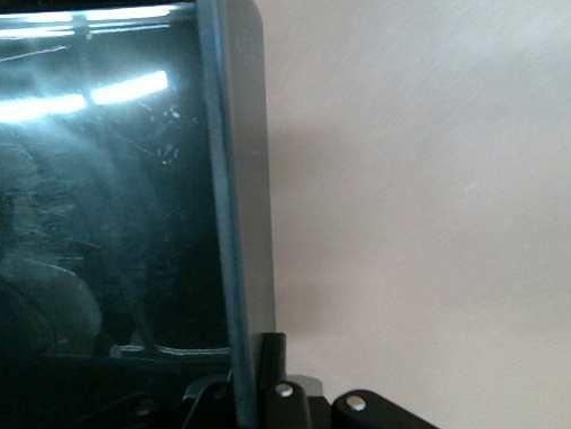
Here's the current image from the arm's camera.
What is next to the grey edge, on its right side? A plain, pale beige surface is to the right of the grey edge.
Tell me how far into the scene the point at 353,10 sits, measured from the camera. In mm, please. About 195 mm.
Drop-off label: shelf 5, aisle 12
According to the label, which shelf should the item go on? The item should go on shelf 5.
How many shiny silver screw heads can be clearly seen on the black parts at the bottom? Two screw heads
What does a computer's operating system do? It manages the computer's hardware and lets other programs run.
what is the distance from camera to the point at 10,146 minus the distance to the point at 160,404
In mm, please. About 87 mm.
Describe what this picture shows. A dark, glossy panel with a grey edge reflects bright lights beside a plain pale surface, with black gripper parts at the bottom.
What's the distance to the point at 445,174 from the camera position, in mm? About 211 mm.
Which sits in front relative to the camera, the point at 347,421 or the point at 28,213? The point at 347,421.
